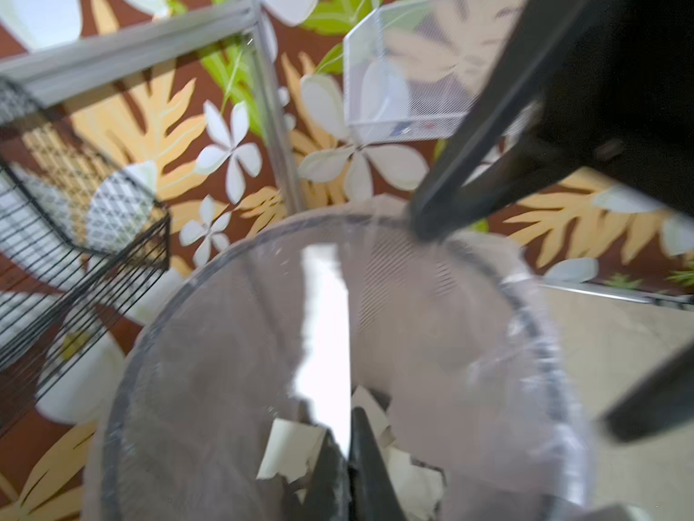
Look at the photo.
Of the pair the surface at (183, 246) and the surface at (23, 16), the one farther out is the surface at (183, 246).
A straight line from the surface at (558, 20) to the surface at (373, 304) would be 23 cm long.
The distance from the surface at (23, 16) to the surface at (183, 246) is 25 cm.
